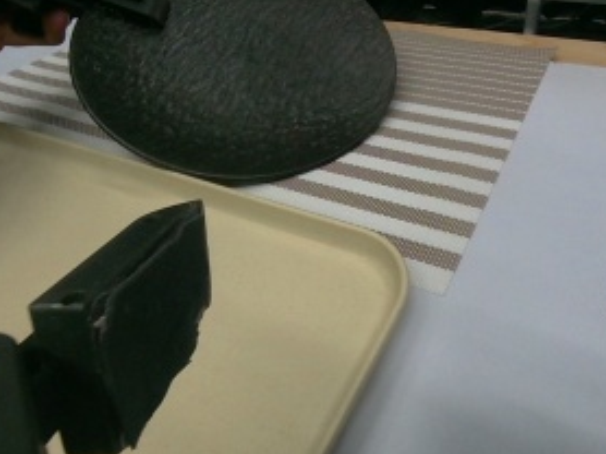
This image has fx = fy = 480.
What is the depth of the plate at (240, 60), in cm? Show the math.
True span: about 21.2 cm
Edge pixels: (75, 24), (390, 103)
Apparent span = sqrt((390 - 75)^2 + (103 - 24)^2) = 325 px
Depth = focal length * true span / apparent span = 480 * 21.2 / 325 = 31.3 cm
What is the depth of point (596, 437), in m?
0.155
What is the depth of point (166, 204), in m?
0.263
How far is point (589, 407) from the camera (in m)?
0.163
